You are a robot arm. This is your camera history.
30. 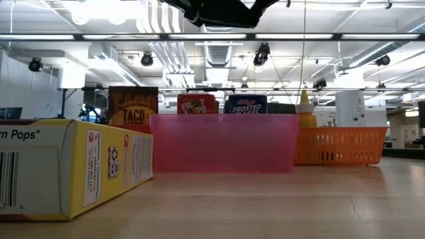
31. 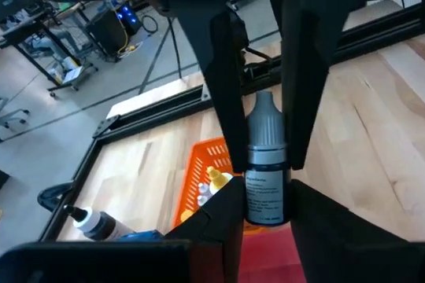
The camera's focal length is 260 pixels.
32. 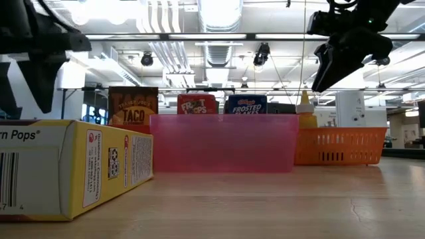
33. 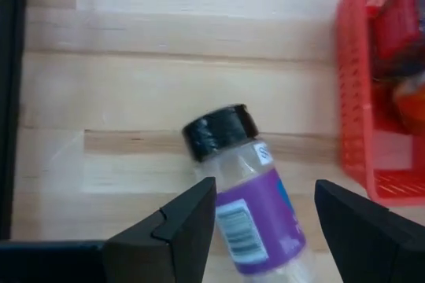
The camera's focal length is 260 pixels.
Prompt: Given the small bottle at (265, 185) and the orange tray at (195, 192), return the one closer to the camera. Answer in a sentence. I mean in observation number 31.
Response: That would be the small bottle.

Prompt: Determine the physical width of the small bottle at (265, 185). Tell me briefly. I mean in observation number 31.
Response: About 13 millimetres, judging by the image.

